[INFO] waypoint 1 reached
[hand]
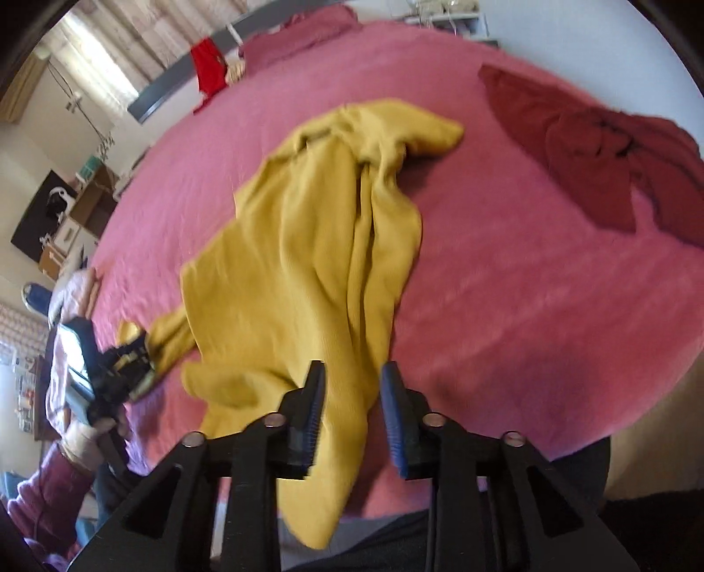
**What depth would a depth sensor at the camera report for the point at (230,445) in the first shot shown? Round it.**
7 cm

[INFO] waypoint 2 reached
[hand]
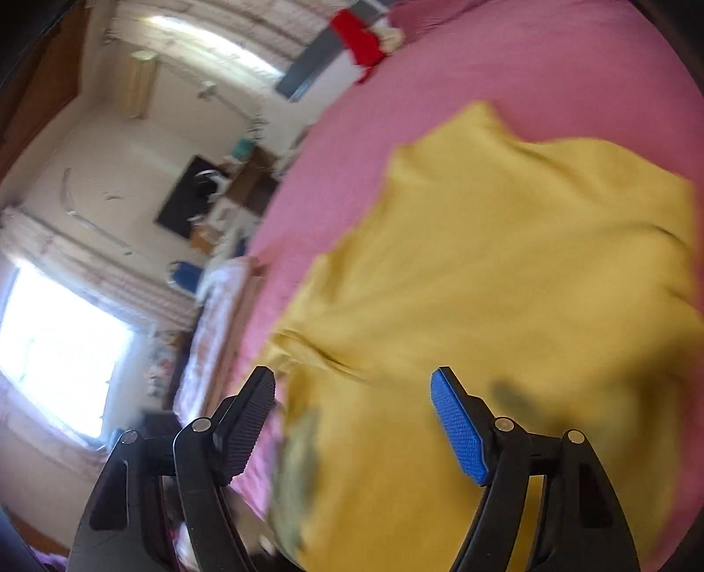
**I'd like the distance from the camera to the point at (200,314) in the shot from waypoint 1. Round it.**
19 cm

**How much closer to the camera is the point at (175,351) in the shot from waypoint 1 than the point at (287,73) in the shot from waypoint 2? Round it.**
111 cm

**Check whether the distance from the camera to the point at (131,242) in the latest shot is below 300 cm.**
yes

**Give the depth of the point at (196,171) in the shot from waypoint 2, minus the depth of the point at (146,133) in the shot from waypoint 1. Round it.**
61 cm

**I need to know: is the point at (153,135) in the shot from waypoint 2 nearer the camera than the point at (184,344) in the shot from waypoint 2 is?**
no

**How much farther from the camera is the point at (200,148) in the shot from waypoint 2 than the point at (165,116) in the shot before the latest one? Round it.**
84 cm

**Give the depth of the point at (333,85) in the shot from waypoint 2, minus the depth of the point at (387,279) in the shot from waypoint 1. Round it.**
116 cm

